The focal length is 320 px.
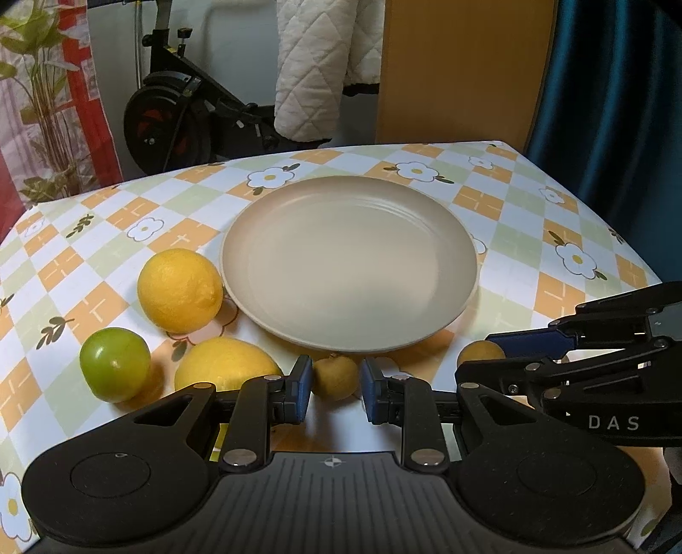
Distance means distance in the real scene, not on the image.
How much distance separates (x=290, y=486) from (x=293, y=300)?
17.7 centimetres

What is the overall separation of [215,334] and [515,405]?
0.610 ft

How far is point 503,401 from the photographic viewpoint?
82mm

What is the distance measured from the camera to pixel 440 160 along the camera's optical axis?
1.309 ft

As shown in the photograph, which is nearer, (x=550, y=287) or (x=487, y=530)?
(x=487, y=530)

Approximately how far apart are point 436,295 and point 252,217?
0.165 m

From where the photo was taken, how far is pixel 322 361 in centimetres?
15.8

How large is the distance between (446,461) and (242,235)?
0.234 metres

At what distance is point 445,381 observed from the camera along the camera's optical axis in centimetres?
18.5

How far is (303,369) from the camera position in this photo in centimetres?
13.0

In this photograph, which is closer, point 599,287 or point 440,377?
point 440,377

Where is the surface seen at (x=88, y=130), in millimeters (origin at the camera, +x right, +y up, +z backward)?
(-754, 486, -671)

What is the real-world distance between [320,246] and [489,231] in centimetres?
17.1

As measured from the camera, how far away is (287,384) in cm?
11.5

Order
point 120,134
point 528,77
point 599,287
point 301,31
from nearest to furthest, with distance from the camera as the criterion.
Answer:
1. point 599,287
2. point 528,77
3. point 301,31
4. point 120,134

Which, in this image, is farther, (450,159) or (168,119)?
(168,119)

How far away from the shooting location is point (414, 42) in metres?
0.428

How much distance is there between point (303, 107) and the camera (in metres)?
0.660

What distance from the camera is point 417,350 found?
0.659 feet

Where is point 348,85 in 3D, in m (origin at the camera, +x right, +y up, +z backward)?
(0.036, 0.499, -0.668)

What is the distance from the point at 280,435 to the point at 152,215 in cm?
27.5

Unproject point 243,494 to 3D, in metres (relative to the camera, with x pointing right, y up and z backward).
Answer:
(-0.016, -0.038, -0.048)

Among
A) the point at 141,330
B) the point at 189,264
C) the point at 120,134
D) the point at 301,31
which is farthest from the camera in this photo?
the point at 120,134
